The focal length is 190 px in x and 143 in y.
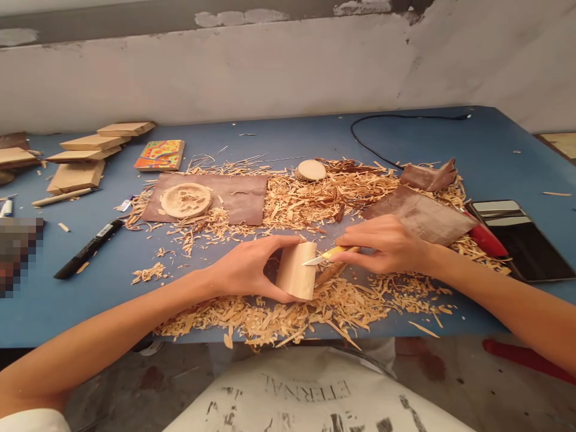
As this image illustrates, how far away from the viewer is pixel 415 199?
34.4 cm

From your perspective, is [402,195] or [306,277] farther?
[402,195]

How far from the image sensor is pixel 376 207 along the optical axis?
0.350 metres

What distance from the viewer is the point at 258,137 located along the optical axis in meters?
0.447

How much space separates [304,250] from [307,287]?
54 millimetres

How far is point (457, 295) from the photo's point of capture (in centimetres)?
28.8

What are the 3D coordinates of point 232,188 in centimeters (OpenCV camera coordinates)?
(-10.6, -6.9, 35.4)

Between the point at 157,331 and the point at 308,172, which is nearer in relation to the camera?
the point at 157,331

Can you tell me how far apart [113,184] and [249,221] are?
0.321m

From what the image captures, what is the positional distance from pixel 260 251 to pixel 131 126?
501mm

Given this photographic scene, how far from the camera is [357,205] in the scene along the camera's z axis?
13.90 inches

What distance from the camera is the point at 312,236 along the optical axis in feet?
1.057

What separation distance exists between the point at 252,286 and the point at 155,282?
0.168 m

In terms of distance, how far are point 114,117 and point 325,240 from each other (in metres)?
0.636

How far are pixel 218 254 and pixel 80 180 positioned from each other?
35.5cm

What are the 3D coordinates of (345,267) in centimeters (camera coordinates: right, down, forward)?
(8.6, 10.6, 29.9)

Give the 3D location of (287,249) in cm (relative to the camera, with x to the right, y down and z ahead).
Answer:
(-0.1, 6.7, 29.0)

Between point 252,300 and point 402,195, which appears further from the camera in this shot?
point 402,195

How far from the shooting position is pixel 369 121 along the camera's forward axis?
1.574 feet

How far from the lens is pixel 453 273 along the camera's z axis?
243 millimetres

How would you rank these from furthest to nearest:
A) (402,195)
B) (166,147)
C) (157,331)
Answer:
(166,147) → (402,195) → (157,331)

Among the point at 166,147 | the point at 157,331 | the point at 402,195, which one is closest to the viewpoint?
the point at 157,331

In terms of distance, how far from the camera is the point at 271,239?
239mm
